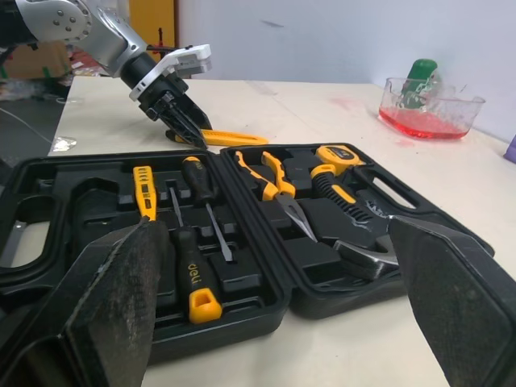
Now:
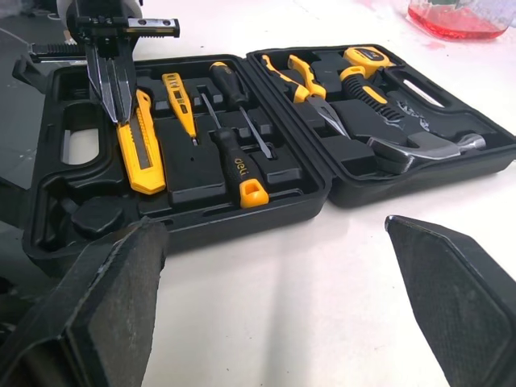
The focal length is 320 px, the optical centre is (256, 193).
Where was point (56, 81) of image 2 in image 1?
[21, 172]
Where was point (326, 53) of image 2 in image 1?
[298, 150]
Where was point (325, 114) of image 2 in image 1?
[292, 213]
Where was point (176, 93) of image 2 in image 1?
[143, 186]
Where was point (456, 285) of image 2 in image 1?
on the gripper
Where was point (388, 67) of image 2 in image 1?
[357, 165]
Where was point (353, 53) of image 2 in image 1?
[324, 151]
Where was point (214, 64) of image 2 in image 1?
[186, 159]
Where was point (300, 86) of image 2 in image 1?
[269, 184]
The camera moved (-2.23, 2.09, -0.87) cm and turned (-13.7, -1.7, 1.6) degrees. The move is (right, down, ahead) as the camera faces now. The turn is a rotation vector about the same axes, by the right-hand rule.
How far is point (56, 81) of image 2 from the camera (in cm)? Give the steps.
In image 1: (21, 172)
Lens distortion: small
Without the rotation = (21, 172) rotated by (13.7, 1.7, -1.6) degrees = (24, 100)
Shift in x = 24 − 56 = -32 px
Pixels from centre = 24 − 256 = -232 px
Depth = (focal length × move right − pixels from centre × move ahead) / shift = (320 × (-2.23) − (-232) × (-0.87)) / (-32) = (-713.6 − 201.84) / (-32) = -915.44 / (-32) = 28.6 cm
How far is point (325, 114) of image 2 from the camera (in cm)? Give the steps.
In image 1: (292, 213)
Lens distortion: small
Without the rotation = (292, 213) rotated by (13.7, 1.7, -1.6) degrees = (302, 135)
Shift in x = 302 − 325 = -23 px
Pixels from centre = 302 − 256 = 46 px
Depth = (focal length × move right − pixels from centre × move ahead) / shift = (320 × (-2.23) − 46 × (-0.87)) / (-23) = (-713.6 − (-40.02)) / (-23) = -673.58 / (-23) = 29.3 cm
